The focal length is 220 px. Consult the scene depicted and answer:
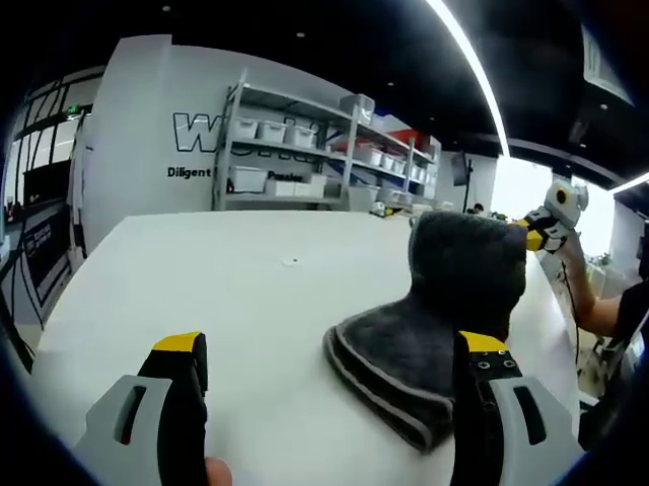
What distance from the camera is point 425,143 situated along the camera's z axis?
4551 mm

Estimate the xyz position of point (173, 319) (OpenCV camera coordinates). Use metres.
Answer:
(-0.185, 0.091, 0.195)

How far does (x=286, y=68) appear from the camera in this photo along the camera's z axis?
2218 mm

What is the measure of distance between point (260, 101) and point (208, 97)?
63.7 centimetres

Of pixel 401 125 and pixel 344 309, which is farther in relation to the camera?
pixel 401 125

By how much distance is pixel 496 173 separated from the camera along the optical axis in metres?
4.33

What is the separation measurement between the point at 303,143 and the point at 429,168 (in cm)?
377.6

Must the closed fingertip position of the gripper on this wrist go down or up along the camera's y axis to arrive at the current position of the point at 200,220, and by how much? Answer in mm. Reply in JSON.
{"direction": "up", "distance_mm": 132}

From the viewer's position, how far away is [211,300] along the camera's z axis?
9.97 inches

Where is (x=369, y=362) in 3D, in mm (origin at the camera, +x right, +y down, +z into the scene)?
(35, 103, 161)

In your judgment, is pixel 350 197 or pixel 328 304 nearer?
pixel 328 304

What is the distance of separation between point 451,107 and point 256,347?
4487mm

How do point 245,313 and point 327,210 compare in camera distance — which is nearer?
point 245,313

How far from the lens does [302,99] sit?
1952 millimetres

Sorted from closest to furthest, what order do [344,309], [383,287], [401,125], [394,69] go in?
[344,309]
[383,287]
[394,69]
[401,125]

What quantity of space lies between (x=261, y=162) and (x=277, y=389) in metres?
2.73

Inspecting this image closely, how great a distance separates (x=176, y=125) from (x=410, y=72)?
10.120 ft

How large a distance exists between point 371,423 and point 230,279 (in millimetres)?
286

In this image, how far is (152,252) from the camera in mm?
347

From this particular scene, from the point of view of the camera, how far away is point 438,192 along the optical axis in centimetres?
539.3

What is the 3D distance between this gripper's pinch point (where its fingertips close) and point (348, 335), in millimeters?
86

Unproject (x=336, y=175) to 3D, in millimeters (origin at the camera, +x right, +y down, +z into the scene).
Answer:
(113, -1055, 3258)

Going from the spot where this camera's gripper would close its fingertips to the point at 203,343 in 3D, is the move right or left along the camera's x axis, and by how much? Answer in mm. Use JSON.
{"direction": "left", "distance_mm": 70}

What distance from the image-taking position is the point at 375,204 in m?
1.39

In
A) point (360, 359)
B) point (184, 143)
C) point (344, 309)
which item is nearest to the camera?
point (360, 359)

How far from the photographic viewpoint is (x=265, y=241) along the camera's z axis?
0.54 meters

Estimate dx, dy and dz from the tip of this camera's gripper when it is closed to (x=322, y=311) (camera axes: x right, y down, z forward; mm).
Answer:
(-5, 41, 154)
